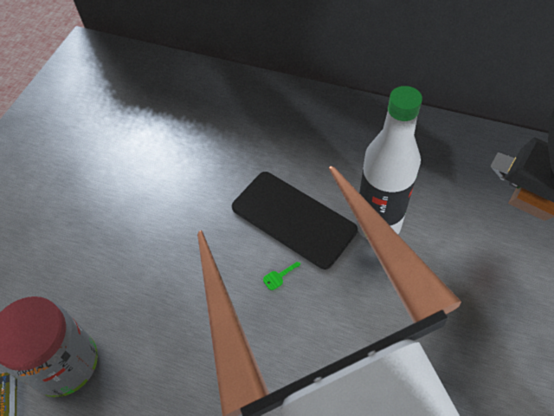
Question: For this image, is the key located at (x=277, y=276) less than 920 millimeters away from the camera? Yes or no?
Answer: yes

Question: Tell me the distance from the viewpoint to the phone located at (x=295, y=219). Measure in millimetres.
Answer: 715 millimeters, roughly.

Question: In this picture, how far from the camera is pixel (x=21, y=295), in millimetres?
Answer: Pixel (x=21, y=295) sits about 682 millimeters away.

